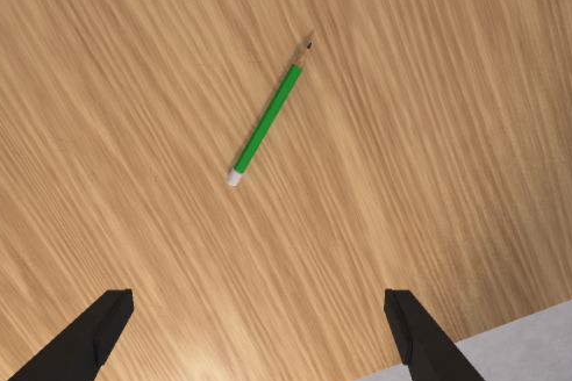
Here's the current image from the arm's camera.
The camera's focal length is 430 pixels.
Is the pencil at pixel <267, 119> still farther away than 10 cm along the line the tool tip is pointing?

Yes

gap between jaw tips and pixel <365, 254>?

23.2 cm

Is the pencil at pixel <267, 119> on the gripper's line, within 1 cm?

No

